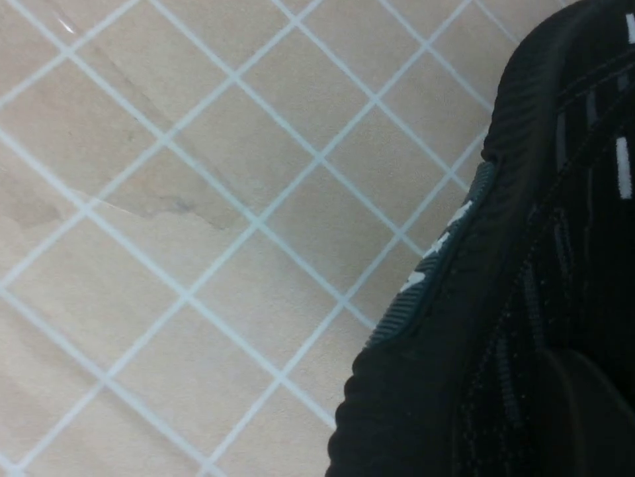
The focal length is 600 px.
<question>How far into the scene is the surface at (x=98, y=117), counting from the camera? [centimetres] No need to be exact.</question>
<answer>23 centimetres</answer>
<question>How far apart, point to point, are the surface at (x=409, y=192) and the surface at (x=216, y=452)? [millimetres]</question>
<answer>133 millimetres</answer>
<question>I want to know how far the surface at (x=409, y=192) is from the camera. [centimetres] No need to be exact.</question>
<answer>26 centimetres</answer>
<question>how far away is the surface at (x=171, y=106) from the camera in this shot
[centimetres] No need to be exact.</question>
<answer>24 centimetres</answer>
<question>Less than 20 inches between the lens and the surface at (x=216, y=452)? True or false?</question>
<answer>true</answer>
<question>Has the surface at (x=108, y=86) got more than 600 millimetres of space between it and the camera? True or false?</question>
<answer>false</answer>
